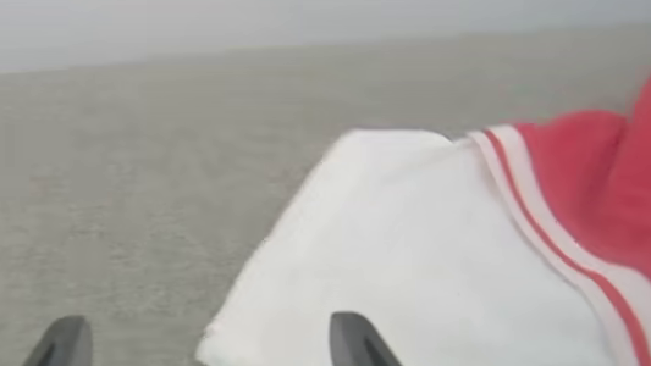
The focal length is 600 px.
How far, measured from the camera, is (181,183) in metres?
0.24

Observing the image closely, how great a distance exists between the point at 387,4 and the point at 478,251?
42.3cm

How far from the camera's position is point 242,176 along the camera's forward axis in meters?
0.25

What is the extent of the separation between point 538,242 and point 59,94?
9.58 inches

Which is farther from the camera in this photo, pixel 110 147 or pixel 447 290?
pixel 110 147

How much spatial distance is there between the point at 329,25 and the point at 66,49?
23.9cm

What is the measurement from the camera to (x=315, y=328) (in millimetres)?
183

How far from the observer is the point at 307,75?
1.045ft

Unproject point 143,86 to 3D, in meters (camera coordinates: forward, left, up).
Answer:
(0.310, 0.096, 0.051)

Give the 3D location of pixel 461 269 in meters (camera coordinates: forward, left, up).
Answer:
(0.193, -0.041, -0.027)

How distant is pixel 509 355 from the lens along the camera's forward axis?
176mm

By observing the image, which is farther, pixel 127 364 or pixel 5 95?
pixel 5 95

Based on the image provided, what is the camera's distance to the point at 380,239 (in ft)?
0.67

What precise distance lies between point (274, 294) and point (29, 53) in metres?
0.43

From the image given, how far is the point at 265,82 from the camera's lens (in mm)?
312

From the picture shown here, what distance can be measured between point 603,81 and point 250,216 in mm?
191

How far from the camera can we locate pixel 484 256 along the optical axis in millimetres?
194

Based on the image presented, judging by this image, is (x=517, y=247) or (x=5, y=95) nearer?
(x=517, y=247)

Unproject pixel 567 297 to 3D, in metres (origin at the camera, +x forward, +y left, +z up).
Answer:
(0.180, -0.067, -0.033)

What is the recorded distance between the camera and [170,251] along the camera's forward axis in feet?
0.70

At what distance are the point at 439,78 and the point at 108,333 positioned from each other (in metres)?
0.20
